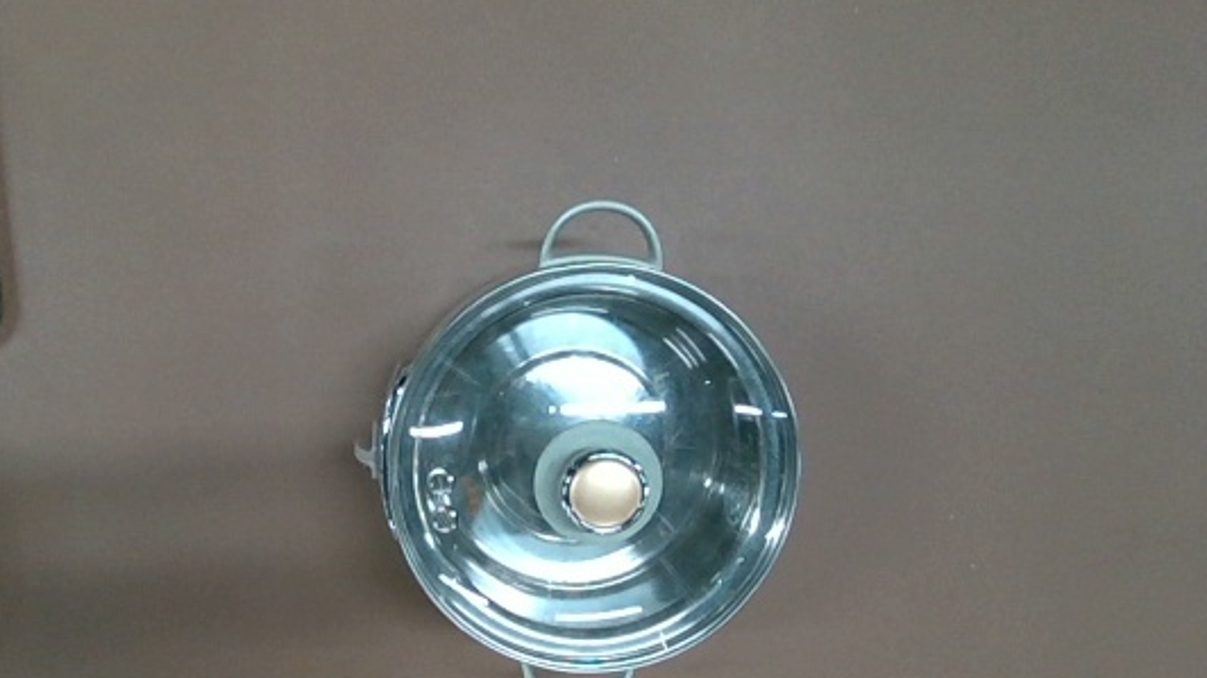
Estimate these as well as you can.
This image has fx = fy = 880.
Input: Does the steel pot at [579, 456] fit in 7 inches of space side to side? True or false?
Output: false
